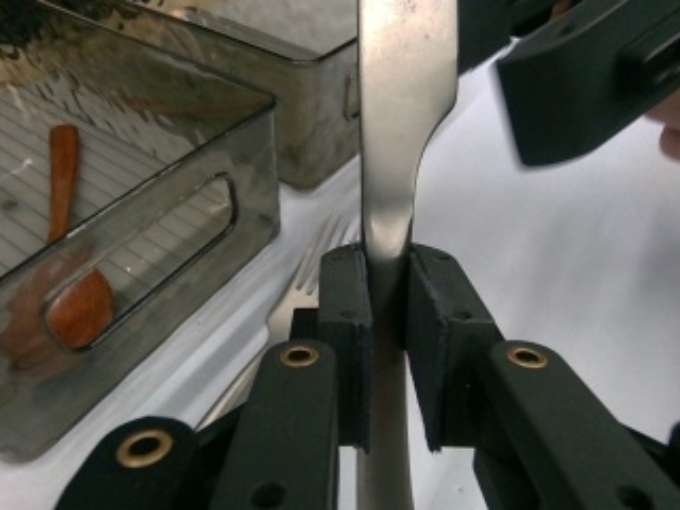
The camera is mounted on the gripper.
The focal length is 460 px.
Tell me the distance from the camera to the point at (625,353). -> Around 20.6 cm.
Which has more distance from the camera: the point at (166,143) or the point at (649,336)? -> The point at (166,143).
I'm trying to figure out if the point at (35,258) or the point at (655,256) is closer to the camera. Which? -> The point at (35,258).
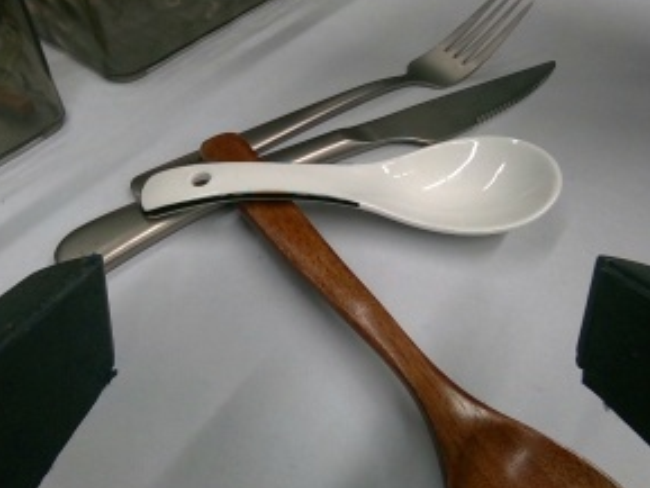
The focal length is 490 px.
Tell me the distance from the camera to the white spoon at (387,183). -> Around 16.3 cm.
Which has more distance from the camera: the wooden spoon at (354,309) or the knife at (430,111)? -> The knife.
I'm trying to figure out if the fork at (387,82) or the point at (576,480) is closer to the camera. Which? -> The point at (576,480).
